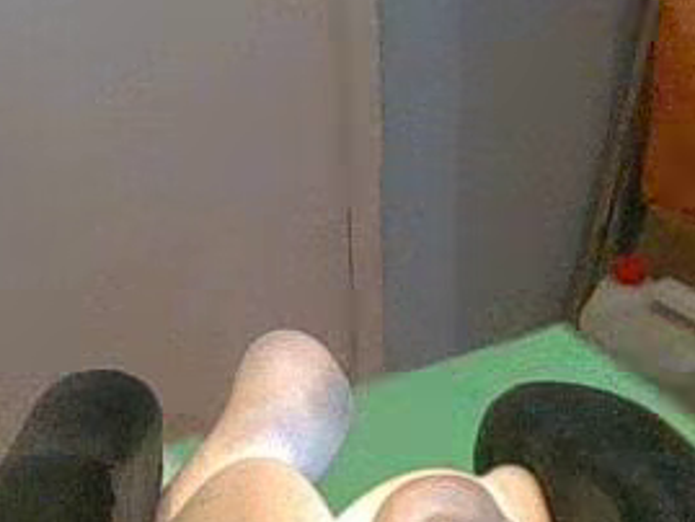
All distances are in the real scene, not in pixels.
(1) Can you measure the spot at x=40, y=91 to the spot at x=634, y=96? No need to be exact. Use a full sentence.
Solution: The spot at x=40, y=91 and the spot at x=634, y=96 sit about 622 mm from each other.
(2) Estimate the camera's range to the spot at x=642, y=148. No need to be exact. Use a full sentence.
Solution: The camera depth at the spot at x=642, y=148 is 1148 mm.
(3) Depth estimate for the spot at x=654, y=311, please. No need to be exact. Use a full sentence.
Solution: Relative to the camera, the spot at x=654, y=311 sits at a depth of 1077 mm.
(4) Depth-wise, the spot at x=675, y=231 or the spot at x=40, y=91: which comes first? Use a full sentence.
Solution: Between the spot at x=675, y=231 and the spot at x=40, y=91, the lens is nearest to the spot at x=40, y=91.
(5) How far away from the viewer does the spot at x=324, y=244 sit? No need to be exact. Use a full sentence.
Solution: The camera depth at the spot at x=324, y=244 is 1010 mm.
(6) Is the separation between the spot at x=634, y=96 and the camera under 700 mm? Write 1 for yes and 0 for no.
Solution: 0
